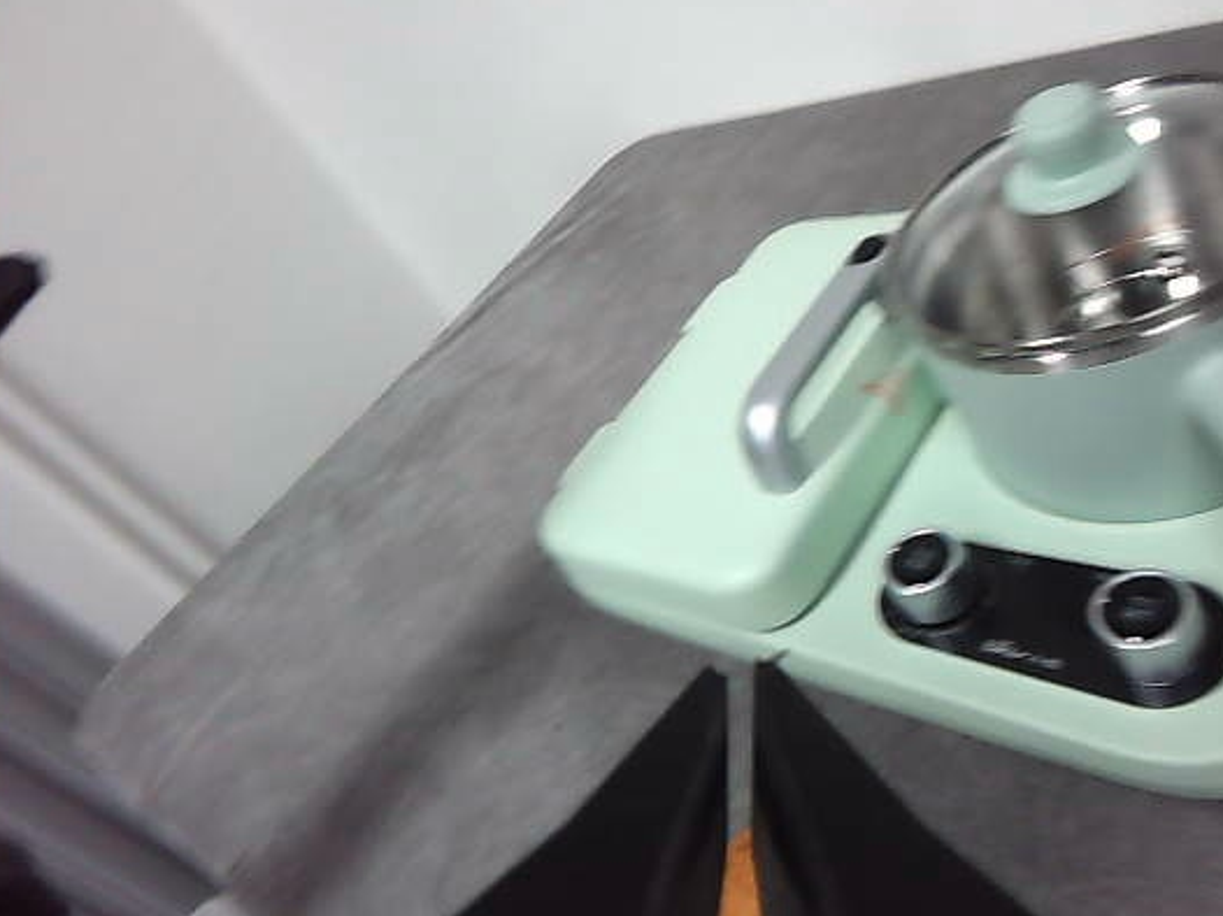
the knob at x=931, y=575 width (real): 1.3 in.
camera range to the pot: 14.1 in.
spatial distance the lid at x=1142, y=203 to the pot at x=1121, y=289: 1.2 in.
